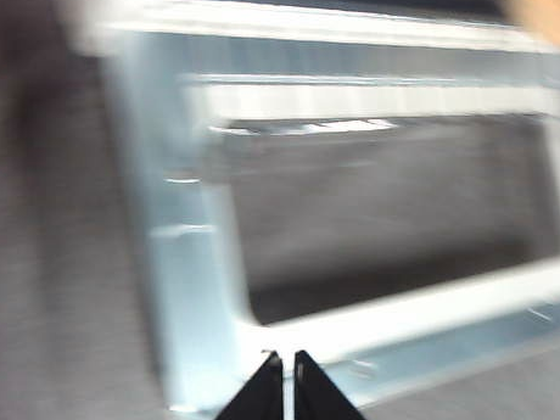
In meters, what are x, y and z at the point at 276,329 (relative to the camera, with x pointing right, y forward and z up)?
(-0.001, 0.228, -0.050)

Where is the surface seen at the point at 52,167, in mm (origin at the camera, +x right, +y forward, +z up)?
(-96, 238, 18)

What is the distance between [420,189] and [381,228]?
0.127 ft

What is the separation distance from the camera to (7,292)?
221mm

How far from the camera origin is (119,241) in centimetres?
24.5

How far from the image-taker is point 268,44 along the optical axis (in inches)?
10.55

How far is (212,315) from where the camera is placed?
0.214 m

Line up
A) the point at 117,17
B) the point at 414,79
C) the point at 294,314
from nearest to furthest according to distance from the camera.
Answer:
1. the point at 117,17
2. the point at 294,314
3. the point at 414,79

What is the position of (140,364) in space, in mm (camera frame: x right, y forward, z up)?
(-61, 240, -68)

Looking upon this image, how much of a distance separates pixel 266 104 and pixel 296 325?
110 mm

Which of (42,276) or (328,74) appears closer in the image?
(42,276)

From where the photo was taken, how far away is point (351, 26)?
29.4 cm

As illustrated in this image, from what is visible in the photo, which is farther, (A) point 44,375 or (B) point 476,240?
(B) point 476,240

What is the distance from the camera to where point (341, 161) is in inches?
12.03

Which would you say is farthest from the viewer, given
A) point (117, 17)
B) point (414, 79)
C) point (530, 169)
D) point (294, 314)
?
point (530, 169)

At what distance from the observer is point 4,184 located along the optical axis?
8.97 inches

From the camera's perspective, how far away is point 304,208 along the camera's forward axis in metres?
0.290

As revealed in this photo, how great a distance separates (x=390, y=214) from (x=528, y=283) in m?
0.084

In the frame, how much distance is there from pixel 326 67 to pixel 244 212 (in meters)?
0.087

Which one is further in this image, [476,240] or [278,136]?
[476,240]

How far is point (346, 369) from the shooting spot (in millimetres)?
238

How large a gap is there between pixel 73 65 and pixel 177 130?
0.064 meters

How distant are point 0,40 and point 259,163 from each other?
125mm
